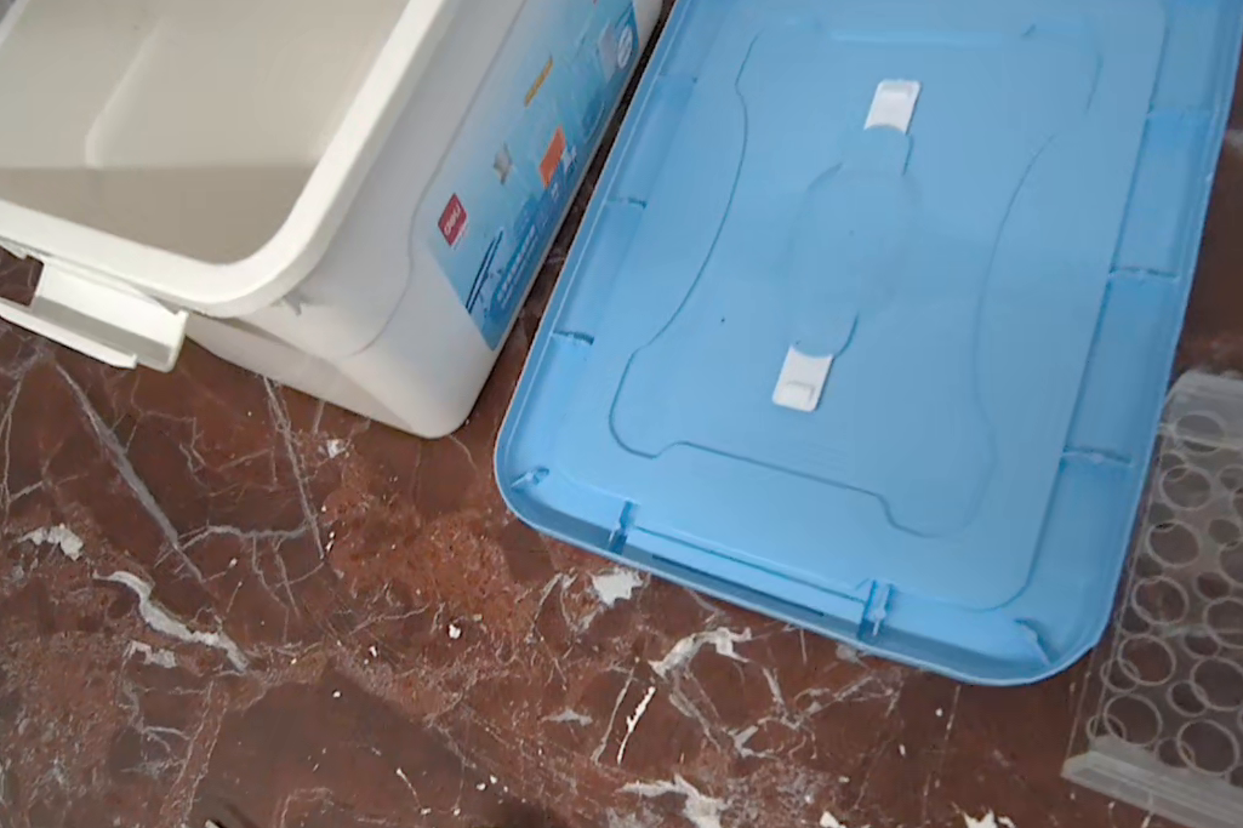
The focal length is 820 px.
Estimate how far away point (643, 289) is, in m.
0.40
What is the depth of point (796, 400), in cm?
35.5
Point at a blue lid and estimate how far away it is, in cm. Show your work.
Position in the image: (839, 397)
Edge pixels: (604, 174), (1179, 325)
Size in the image = sqrt((1179 - 604)^2 + (325 - 174)^2) = 594 px
Actual size: about 24.9 cm
Distance from the camera = focal length * actual size / size in the image = 820 * 24.9 / 594 = 34.4 cm
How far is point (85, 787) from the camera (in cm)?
42.5
